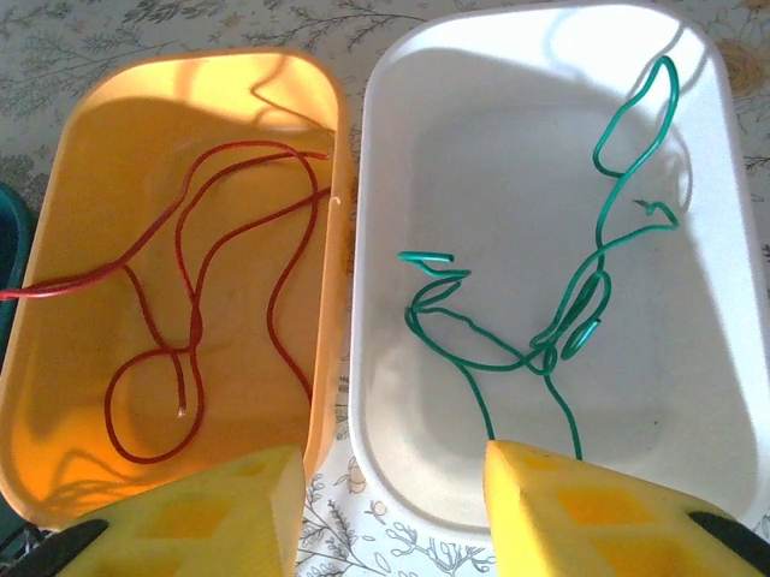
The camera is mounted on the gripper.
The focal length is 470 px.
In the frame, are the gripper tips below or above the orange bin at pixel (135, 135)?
Below.
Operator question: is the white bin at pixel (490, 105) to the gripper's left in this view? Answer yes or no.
No.
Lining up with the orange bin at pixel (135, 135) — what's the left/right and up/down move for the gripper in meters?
Left: 0.156 m, up: 0.036 m.
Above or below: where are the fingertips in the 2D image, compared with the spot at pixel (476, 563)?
Above.
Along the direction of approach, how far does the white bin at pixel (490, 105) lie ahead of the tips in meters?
0.233 m.
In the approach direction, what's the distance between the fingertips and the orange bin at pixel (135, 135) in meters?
0.232 m.
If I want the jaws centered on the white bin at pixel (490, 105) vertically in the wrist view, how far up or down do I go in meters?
Up: 0.052 m.
